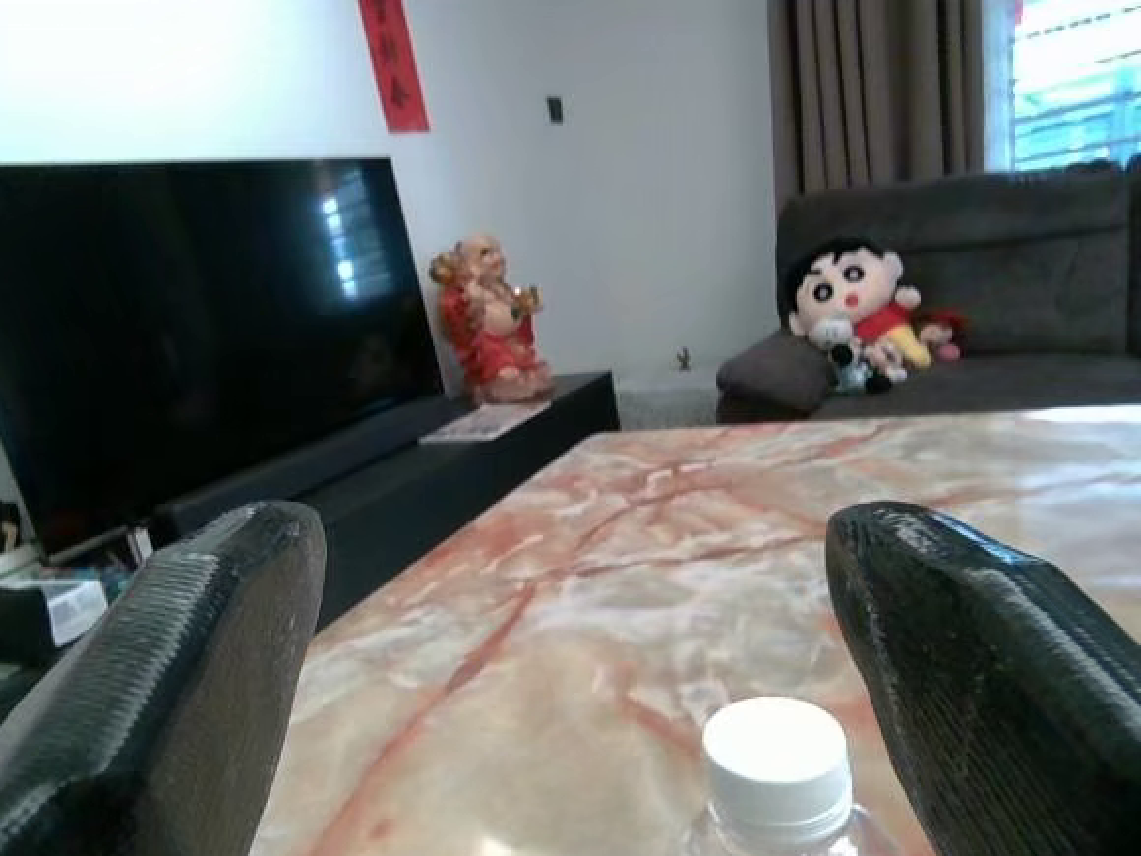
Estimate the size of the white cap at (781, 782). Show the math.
Real size: about 3.1 cm
Edges: (767, 698), (792, 847)
Size in the image = sqrt((792 - 767)^2 + (847 - 698)^2) = 151 px
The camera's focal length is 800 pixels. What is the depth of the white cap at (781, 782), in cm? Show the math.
Distance from the camera = focal length * real size / size in the image = 800 * 3.1 / 151 = 16.4 cm
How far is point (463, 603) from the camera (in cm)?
57.8
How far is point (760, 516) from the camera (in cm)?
61.3
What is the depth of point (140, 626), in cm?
6.6
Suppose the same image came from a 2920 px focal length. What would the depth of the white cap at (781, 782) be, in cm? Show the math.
Distance from the camera = focal length * real size / size in the image = 2920 * 3.1 / 151 = 59.9 cm
